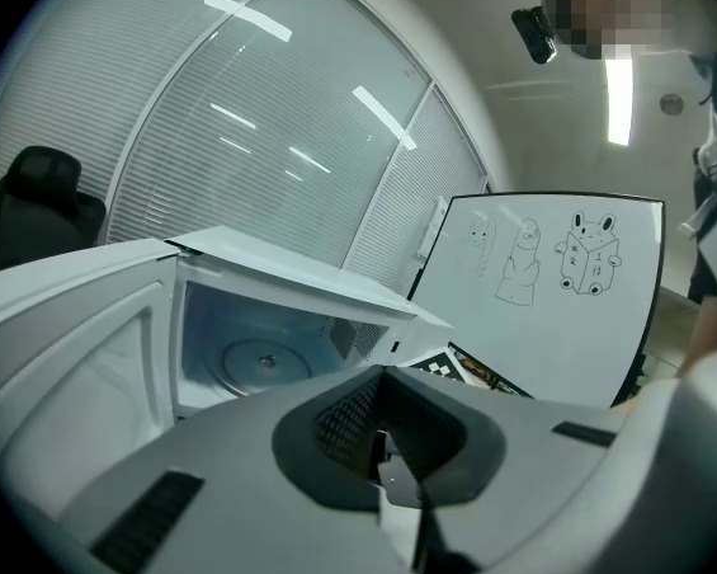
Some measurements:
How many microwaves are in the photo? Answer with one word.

One

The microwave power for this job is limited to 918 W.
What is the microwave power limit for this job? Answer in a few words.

918 W

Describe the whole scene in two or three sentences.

A gripper points toward an open, empty white microwave in an office-like room. Behind it are glass partitions with blinds, and a whiteboard with cartoon drawings stands to the right. A black chair is at the left, and part of a person is visible at the upper right with the face blurred out.

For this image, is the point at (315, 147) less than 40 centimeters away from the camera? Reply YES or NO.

NO

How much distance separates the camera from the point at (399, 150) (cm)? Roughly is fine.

95 centimeters

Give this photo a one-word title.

Microwave

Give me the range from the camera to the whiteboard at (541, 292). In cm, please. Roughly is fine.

59 centimeters

